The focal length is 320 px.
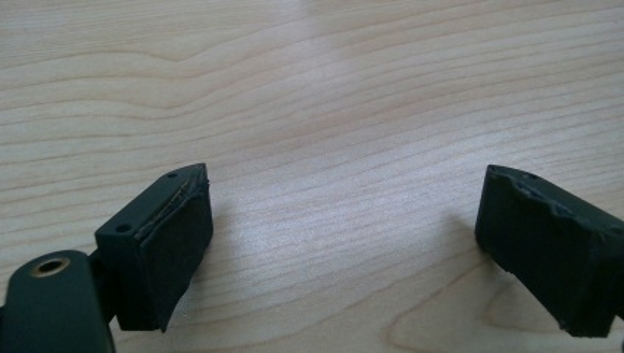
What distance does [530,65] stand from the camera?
5.14 inches

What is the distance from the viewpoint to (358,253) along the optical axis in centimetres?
9.8

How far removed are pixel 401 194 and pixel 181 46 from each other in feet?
0.36

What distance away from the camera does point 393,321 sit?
0.295 ft

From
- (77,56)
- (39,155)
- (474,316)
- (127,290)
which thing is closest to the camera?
(127,290)

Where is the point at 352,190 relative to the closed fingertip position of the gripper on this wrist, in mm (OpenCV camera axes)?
(4, 3, -5)

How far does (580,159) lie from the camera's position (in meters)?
0.11

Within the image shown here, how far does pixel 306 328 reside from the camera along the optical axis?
0.09 metres

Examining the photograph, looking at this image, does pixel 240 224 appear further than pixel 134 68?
No

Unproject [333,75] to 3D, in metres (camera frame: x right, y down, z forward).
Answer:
(0.008, -0.041, 0.128)

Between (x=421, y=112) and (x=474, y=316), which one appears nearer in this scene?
(x=474, y=316)

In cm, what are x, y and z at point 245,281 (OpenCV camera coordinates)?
(-2.0, 3.1, 9.5)

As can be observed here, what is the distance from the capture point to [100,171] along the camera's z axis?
0.360 feet

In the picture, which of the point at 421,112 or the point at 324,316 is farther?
the point at 421,112

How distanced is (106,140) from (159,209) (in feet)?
0.22

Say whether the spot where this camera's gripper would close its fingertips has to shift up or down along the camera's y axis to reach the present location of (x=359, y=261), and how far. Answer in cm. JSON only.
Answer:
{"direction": "down", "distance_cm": 2.4}

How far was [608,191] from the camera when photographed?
10.6 centimetres

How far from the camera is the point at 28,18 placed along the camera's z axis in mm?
142

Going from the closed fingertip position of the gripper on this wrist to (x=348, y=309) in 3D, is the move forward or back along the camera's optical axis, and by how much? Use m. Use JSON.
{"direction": "back", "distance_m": 0.020}

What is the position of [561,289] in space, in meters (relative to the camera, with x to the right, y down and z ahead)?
(0.050, 0.023, 0.064)

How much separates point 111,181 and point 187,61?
5.7 cm

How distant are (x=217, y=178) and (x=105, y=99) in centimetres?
5.9

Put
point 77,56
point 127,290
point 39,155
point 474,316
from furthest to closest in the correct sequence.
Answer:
point 77,56, point 39,155, point 474,316, point 127,290

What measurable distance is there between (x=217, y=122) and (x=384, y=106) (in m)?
0.06

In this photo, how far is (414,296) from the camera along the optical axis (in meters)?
0.09

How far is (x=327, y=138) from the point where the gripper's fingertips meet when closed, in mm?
17

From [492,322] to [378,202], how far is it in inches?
1.83
